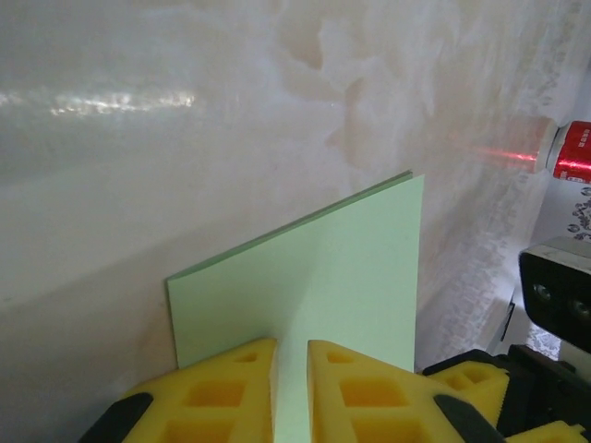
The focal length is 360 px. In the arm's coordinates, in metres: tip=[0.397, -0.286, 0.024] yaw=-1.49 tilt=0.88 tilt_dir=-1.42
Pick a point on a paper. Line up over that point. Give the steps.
Paper: at (323, 268)
Spot straight below the gripper: (279, 349)
Offset right in the picture ≈ 0.018 m
Offset up in the picture ≈ 0.017 m
Picture right, in the arm's axes = (cos(yaw), sin(yaw)) = (cos(-1.49), sin(-1.49)) = (0.081, -0.997)
Picture up, in the arm's axes = (-sin(yaw), cos(yaw)) = (0.997, 0.081)
Move = offset right × picture right + offset up × picture up = 0.018 × (0.081, -0.997) + 0.017 × (0.997, 0.081) = (0.018, -0.017) m
Goal = tip + move = (0.397, -0.286) + (0.018, -0.017) = (0.415, -0.303) m
Length of the move = √(0.018² + (-0.017)²) = 0.025 m
Lined up before the move (within 0.02 m)? 0.025 ≥ 0.02, so no
